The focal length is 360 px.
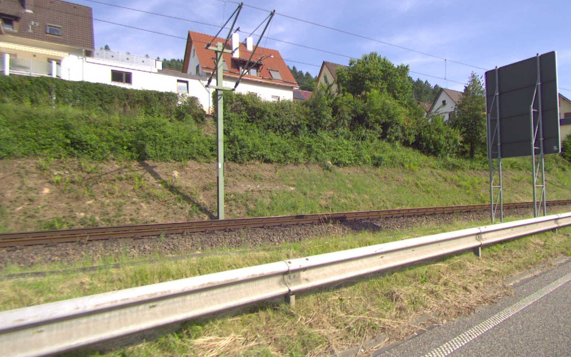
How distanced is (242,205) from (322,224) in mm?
6252

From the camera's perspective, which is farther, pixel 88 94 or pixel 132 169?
pixel 88 94

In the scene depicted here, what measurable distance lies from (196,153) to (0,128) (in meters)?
8.68

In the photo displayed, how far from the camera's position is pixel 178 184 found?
17799mm

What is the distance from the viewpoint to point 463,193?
1025 inches

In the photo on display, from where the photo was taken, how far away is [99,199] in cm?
1550

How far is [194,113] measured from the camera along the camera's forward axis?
23851mm

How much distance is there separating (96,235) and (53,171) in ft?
28.9

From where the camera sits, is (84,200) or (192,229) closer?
(192,229)

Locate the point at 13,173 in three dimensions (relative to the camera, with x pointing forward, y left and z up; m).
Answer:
(15.52, 11.37, 0.20)

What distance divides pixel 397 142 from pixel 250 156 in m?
13.6

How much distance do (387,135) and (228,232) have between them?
21.8 metres

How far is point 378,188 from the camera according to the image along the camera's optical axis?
76.2 ft

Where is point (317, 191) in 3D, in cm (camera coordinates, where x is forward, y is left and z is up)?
(2031, -183, -73)

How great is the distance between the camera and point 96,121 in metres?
19.6

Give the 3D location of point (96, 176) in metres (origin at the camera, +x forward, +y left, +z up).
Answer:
(16.85, 8.62, 0.07)

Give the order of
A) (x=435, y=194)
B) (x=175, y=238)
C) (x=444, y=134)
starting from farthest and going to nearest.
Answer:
(x=444, y=134)
(x=435, y=194)
(x=175, y=238)

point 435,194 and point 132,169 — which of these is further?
point 435,194

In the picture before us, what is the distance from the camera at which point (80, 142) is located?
17696 mm

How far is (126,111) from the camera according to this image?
20.2 metres

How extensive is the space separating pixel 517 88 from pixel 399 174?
624 inches

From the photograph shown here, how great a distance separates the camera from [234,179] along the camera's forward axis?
19433 millimetres

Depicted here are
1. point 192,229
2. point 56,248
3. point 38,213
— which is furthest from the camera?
point 38,213
